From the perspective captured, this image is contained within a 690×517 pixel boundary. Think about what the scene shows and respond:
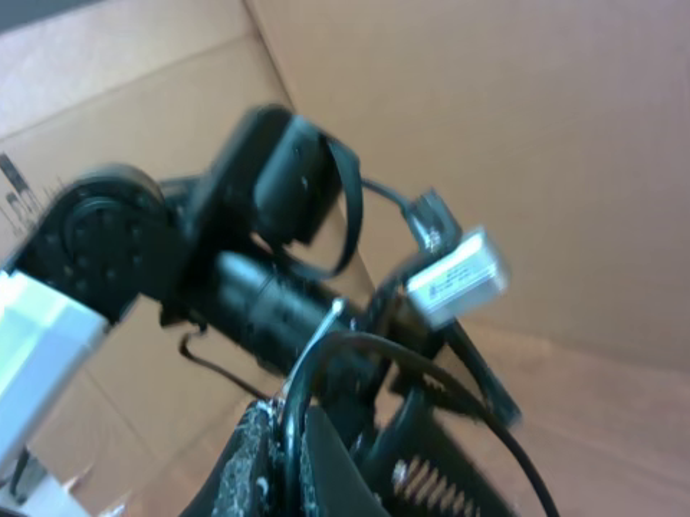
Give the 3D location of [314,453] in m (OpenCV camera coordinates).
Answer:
(-0.005, 0.030, 0.071)

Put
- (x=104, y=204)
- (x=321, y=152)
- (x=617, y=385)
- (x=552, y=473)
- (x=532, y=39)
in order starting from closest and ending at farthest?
(x=104, y=204), (x=321, y=152), (x=532, y=39), (x=552, y=473), (x=617, y=385)

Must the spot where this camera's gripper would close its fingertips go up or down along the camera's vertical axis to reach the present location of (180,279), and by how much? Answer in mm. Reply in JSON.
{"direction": "up", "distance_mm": 24}

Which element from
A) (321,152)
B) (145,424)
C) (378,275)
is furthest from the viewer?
(378,275)

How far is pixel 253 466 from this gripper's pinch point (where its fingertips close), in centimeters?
2.9

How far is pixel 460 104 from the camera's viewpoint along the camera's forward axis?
2.201ft

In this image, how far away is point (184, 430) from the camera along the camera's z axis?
0.944 metres

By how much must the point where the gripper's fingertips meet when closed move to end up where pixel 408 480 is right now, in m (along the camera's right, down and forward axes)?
(0.035, 0.056, 0.098)

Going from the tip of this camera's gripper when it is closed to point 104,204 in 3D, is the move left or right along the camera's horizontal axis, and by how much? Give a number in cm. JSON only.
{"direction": "left", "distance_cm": 9.9}

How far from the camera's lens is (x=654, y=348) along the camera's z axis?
0.683 metres

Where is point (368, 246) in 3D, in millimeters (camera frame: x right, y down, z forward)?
(50, -28, 1062)

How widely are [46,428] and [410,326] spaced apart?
81.8cm

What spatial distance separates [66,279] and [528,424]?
65.5 cm

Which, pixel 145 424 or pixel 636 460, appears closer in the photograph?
pixel 636 460

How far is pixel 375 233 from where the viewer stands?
101.2cm

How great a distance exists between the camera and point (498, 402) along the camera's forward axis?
289 millimetres

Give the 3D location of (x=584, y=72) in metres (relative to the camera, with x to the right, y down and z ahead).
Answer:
(0.260, -0.204, 0.535)

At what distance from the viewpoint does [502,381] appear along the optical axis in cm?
76.9

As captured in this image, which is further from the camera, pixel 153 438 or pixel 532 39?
pixel 153 438

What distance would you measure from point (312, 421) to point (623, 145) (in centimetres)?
59.2

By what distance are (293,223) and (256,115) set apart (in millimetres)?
59

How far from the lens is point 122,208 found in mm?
204

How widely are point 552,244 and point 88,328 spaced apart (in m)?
0.644

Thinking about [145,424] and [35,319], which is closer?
[35,319]

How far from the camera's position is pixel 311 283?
0.253 meters

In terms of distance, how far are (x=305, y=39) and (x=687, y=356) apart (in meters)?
0.752

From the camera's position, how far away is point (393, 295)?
24.6cm
